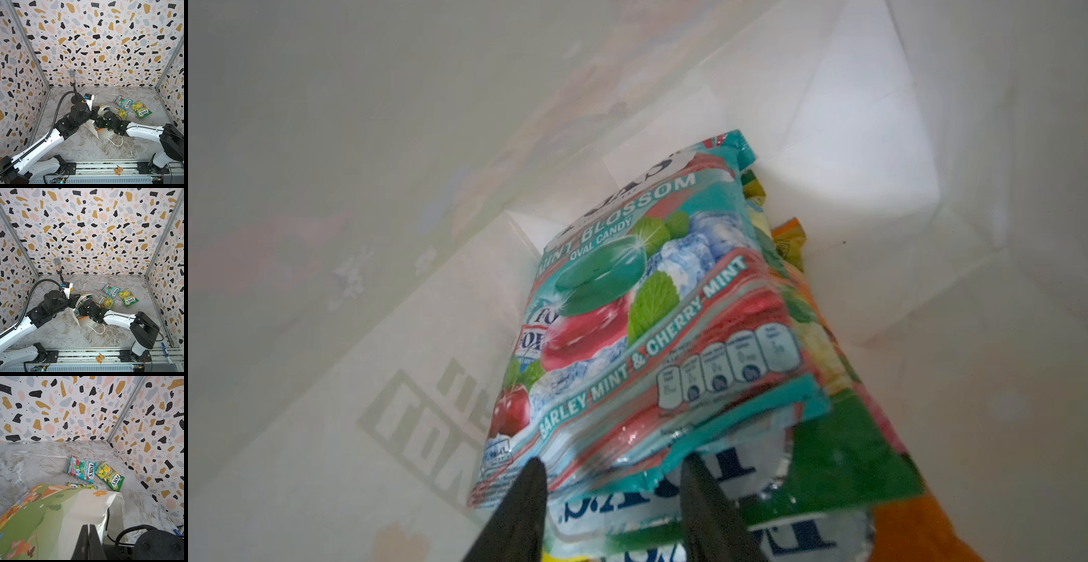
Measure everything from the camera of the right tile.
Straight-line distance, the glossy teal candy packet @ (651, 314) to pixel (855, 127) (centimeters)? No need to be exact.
Somewhere around 13 cm.
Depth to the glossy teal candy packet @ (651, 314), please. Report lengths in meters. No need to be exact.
Looks like 0.13 m.
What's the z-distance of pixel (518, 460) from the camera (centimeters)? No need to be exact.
13 cm.
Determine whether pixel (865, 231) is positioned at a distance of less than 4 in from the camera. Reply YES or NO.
NO
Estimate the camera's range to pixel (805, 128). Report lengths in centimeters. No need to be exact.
Roughly 17 cm from the viewpoint.
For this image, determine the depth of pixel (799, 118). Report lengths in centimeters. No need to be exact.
It's roughly 17 cm from the lens.
